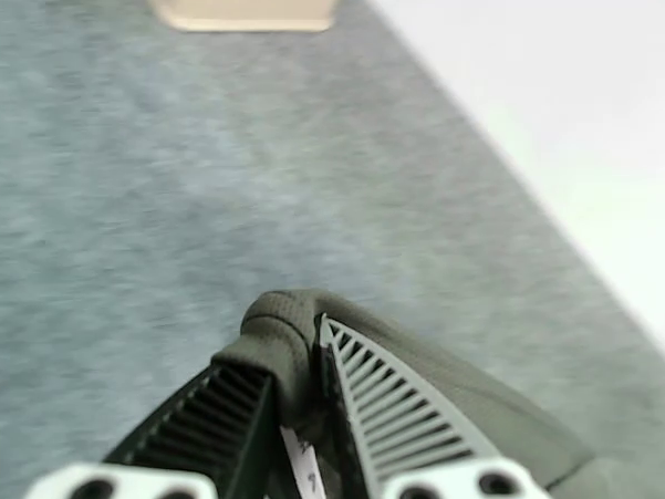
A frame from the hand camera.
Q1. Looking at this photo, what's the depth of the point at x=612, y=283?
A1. 41.1cm

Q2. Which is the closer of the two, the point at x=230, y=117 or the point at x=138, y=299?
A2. the point at x=138, y=299

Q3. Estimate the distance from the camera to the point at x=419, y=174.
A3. 38.0cm

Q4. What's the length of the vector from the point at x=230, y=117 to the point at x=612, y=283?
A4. 32.7cm

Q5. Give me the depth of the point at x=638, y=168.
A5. 37.3cm

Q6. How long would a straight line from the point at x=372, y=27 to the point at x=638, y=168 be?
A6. 25.2cm

